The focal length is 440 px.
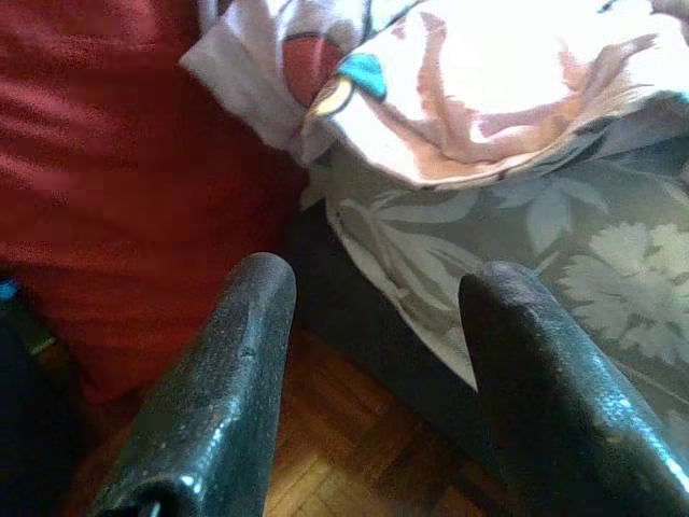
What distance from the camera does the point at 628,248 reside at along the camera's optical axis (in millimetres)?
296

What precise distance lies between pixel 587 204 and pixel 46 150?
45.7 centimetres

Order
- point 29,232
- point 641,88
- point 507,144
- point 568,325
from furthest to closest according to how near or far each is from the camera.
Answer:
point 29,232 → point 507,144 → point 641,88 → point 568,325

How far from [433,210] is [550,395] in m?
0.32

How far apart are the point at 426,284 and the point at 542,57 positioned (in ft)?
0.72

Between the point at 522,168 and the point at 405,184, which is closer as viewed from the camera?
the point at 522,168

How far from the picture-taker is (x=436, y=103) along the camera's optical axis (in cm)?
33.9

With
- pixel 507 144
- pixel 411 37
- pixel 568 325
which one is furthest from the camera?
pixel 411 37

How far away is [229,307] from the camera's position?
75mm

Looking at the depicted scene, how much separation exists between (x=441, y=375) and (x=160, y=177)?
38.4 cm

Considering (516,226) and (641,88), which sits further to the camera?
(516,226)

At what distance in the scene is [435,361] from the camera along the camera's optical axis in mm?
489

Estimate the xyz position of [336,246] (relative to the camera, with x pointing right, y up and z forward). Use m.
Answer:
(-0.007, 0.014, 0.510)

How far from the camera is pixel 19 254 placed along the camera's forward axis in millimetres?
444

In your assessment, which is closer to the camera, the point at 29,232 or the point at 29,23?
the point at 29,23

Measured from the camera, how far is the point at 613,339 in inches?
12.47

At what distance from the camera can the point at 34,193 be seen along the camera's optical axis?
41.2cm

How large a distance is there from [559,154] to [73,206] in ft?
1.45

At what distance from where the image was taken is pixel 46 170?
404 mm

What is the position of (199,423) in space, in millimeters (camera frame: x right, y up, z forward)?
(-18, -21, 54)

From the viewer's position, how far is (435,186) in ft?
1.03

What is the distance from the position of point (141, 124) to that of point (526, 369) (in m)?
0.45

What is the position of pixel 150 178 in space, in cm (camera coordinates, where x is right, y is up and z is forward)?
(-20.4, 8.5, 46.2)
